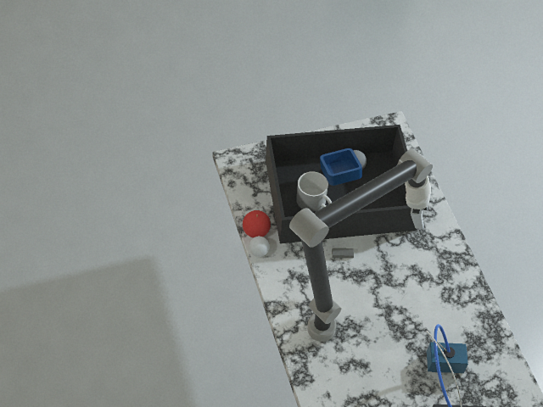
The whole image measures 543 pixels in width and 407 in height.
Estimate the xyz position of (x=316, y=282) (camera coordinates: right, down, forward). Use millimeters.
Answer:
(107, 187, 2235)

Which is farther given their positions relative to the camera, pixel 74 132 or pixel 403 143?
pixel 74 132

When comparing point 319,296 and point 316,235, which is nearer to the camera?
point 316,235

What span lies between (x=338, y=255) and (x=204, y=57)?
1.673 m

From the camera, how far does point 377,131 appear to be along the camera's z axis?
2.810 meters

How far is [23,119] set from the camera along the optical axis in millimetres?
3834

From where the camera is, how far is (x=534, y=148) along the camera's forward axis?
151.76 inches

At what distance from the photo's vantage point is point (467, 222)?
11.917ft

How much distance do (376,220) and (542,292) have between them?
1.098 meters

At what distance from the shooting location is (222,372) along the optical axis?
3.235 metres

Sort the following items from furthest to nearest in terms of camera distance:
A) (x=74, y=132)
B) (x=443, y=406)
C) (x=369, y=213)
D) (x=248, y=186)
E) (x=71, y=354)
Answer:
(x=74, y=132) → (x=71, y=354) → (x=248, y=186) → (x=369, y=213) → (x=443, y=406)

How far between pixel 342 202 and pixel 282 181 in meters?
0.766

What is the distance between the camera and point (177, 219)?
11.770 ft

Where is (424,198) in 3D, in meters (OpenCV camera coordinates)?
(0.383, -0.012, 2.370)

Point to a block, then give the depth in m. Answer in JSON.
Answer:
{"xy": [343, 253], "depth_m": 2.673}

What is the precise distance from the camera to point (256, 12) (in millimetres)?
4242

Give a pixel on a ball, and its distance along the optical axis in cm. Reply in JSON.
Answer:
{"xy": [259, 246], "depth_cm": 262.7}

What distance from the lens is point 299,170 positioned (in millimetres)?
2849

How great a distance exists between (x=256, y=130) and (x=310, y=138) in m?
1.078
